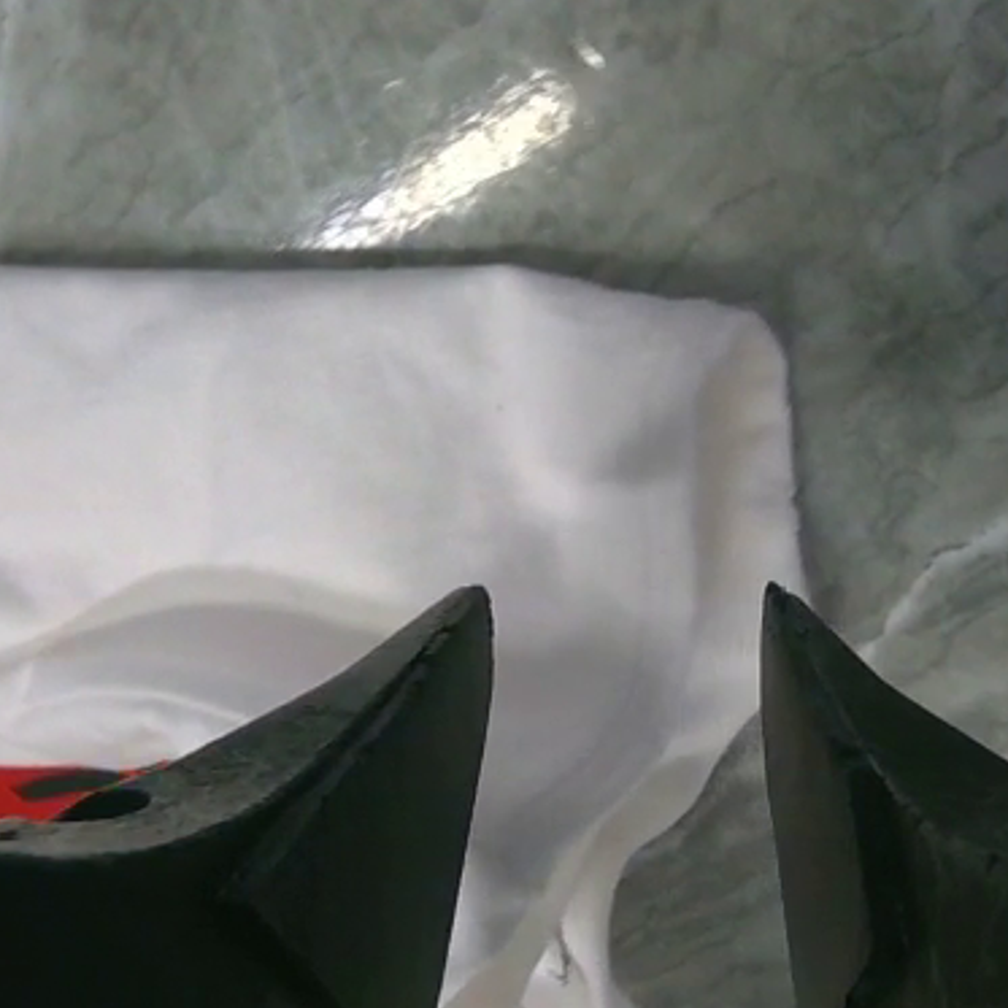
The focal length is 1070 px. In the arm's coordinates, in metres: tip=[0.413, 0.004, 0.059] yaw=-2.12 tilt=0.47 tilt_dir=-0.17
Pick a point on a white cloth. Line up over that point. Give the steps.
White cloth: at (93, 514)
Where the gripper would land: (676, 488)
Gap right in the image ≈ -0.115 m
Gap up in the image ≈ -0.013 m
Image right, in the arm's axes = (cos(yaw), sin(yaw)) = (cos(-2.12), sin(-2.12)) = (-0.522, -0.853)
Image up, in the arm's axes = (-sin(yaw), cos(yaw)) = (0.853, -0.522)
Move = gap right · image right + gap up · image up = -0.115 · (-0.522, -0.853) + (-0.013) · (0.853, -0.522) = (0.049, 0.105) m
Goal = tip + move = (0.413, 0.004) + (0.049, 0.105) = (0.462, 0.109) m
Distance to move = √(0.049² + 0.105²) = 0.116 m
Lined up to begin with (within 0.02 m)? 0.116 ≥ 0.02, so no
